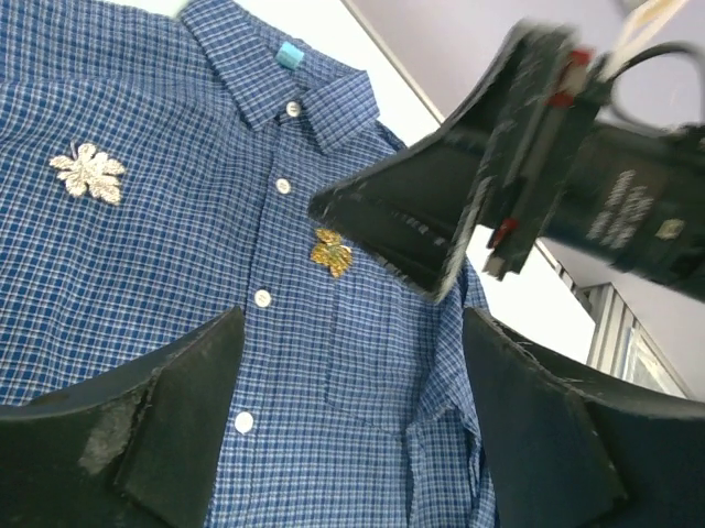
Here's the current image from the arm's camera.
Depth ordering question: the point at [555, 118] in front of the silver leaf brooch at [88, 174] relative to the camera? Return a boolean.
True
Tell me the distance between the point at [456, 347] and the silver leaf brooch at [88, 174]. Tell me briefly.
About 11.9 in, straight-line.
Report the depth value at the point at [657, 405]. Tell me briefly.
2.6 in from the camera.
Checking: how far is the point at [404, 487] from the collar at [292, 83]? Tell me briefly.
~13.7 in
